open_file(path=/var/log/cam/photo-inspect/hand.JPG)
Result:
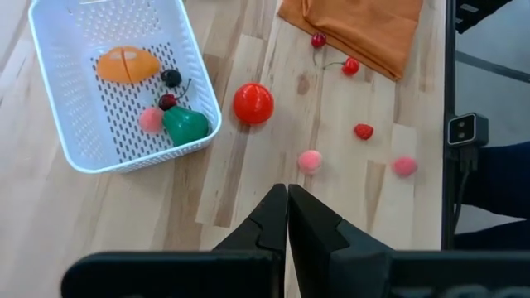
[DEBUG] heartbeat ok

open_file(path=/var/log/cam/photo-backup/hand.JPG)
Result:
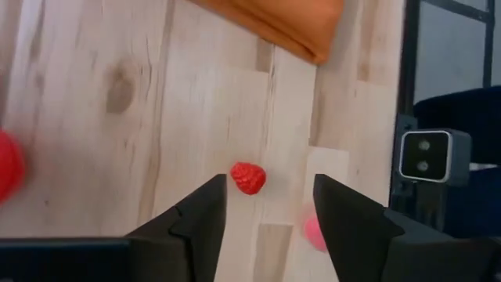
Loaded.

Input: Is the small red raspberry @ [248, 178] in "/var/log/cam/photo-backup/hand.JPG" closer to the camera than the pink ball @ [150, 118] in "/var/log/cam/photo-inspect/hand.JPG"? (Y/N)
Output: Y.
